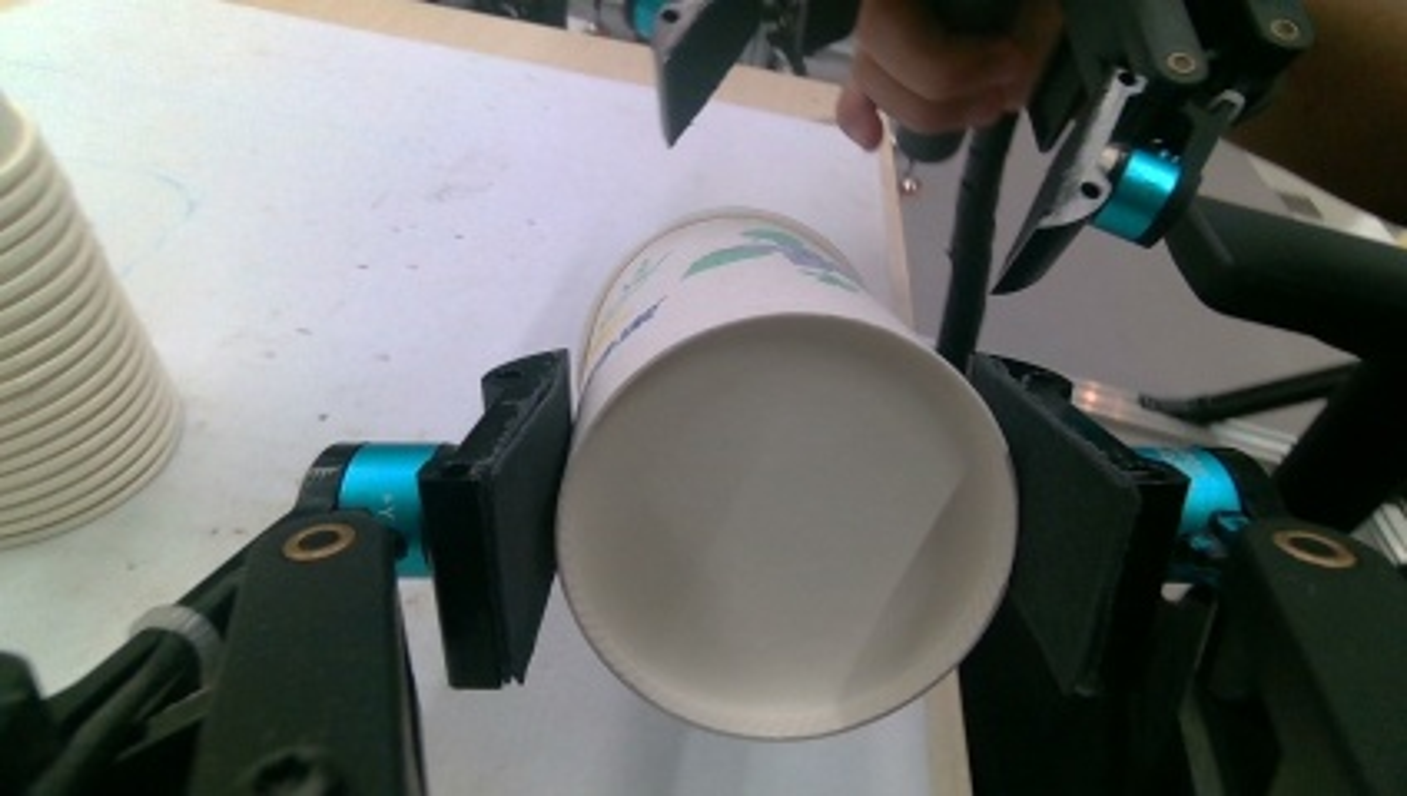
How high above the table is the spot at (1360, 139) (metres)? 0.114
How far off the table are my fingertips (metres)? 0.108
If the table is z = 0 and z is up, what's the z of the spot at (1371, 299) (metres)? 0.050
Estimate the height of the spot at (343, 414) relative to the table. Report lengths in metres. 0.000
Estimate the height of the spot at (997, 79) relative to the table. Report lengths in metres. 0.124
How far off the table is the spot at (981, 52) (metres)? 0.131
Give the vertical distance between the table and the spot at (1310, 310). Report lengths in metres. 0.041
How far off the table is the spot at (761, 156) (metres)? 0.000
